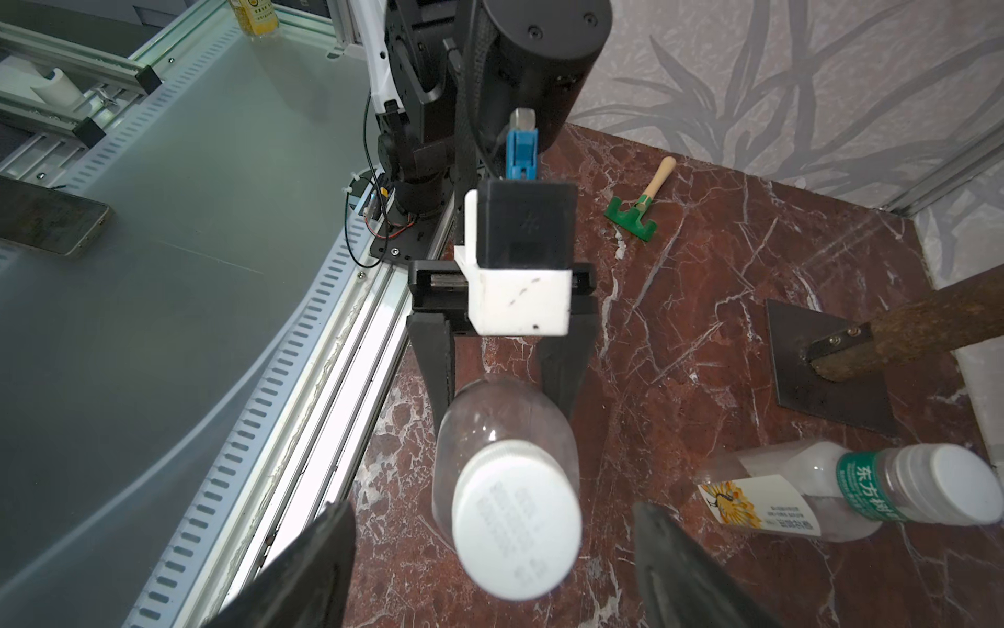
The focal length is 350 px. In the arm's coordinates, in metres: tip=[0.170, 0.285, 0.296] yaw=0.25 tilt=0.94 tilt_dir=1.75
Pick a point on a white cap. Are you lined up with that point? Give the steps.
White cap: at (517, 515)
Spot straight below the gripper: (489, 517)
Gap right in the image ≈ 0.009 m
Gap up in the image ≈ 0.000 m
Image right, in the arm's axes = (cos(yaw), sin(yaw)) = (cos(0.25), sin(0.25)) = (0.969, 0.247)
Image up, in the arm's axes = (-sin(yaw), cos(yaw)) = (-0.247, 0.969)
Move = gap right * image right + gap up * image up = 0.009 * (0.969, 0.247) + 0.000 * (-0.247, 0.969) = (0.009, 0.002) m
New position = tip + move = (0.170, 0.285) + (0.009, 0.002) = (0.179, 0.287) m
Length of the move = sqrt(0.009^2 + 0.002^2) = 0.009 m
Lined up (within 0.02 m)? 0.009 < 0.02, so yes
